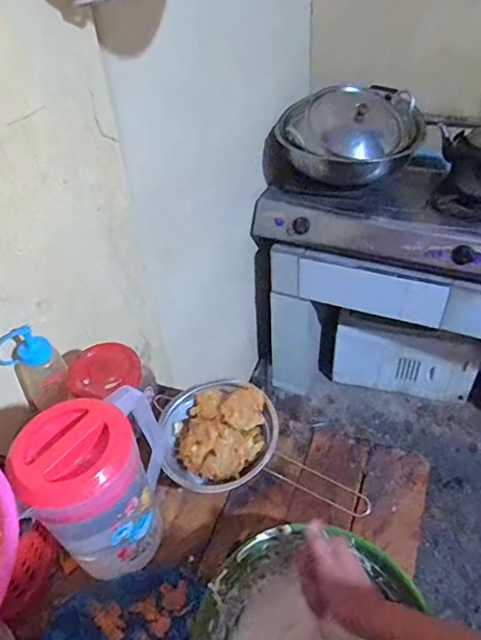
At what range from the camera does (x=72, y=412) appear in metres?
0.552

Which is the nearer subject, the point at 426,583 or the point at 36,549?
the point at 36,549

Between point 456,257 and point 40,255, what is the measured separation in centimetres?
100.0

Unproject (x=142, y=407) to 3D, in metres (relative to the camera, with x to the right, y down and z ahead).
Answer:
(-0.119, 0.107, 0.609)

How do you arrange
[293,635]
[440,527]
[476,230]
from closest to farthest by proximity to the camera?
[293,635]
[476,230]
[440,527]

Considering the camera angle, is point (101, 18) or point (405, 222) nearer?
point (101, 18)

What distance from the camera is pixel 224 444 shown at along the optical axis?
69.5 cm

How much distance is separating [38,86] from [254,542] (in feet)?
2.107

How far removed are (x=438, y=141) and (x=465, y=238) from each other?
1.020 feet

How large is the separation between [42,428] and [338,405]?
4.813ft

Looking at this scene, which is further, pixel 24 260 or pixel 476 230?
pixel 476 230

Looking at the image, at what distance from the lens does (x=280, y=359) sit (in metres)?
1.840

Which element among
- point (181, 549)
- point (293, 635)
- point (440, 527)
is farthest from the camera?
point (440, 527)

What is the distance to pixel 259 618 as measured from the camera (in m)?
0.594

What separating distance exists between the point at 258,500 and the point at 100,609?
0.784 feet

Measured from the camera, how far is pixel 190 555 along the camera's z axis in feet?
2.182

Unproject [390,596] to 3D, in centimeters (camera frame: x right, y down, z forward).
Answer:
(16.7, 30.7, 55.5)

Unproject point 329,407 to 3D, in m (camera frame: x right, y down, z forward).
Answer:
(0.338, 0.332, 1.890)

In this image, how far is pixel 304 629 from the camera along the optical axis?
586 mm

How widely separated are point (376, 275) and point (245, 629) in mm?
1026

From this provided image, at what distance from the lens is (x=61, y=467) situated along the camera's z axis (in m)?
0.494

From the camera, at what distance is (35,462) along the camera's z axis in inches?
19.45

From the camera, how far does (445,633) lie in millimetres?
447
